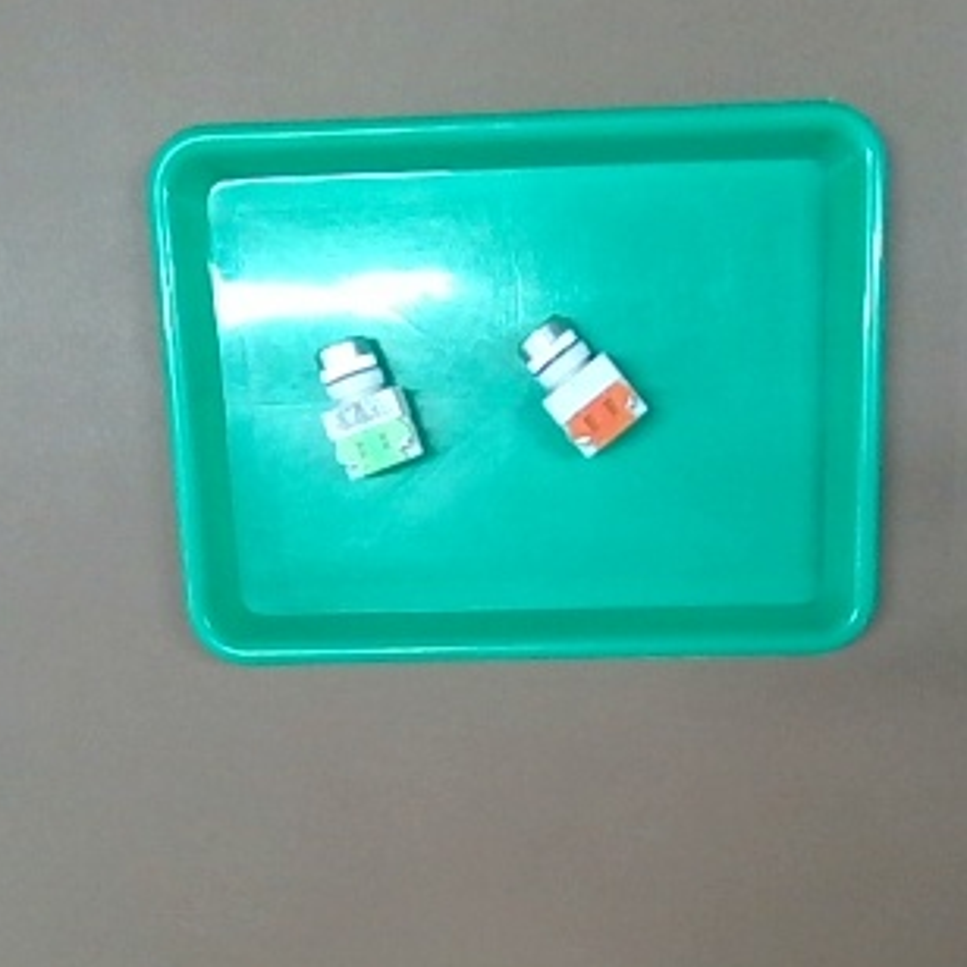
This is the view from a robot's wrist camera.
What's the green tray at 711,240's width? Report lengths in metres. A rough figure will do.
My estimate is 0.34 metres.

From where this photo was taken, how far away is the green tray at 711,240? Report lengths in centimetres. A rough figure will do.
The camera is 58 centimetres from the green tray at 711,240.

